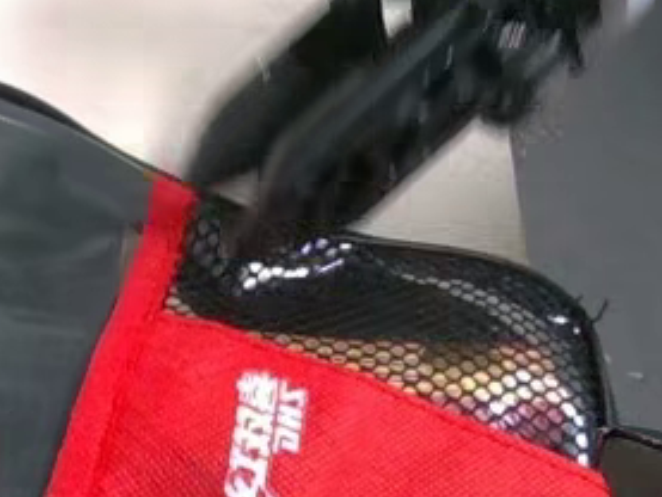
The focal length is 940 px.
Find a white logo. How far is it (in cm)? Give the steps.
Pixel: (264, 476)
Edges: (232, 444), (296, 452)
Apparent size = √((296 - 232)² + (452 - 444)²) = 64 px
True size ≈ 1.5 cm
Depth = focal length · true size / apparent size = 940 · 1.5 / 64 = 22.0 cm
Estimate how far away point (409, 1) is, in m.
0.21
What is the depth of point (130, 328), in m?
0.23
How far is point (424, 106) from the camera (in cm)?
21.3
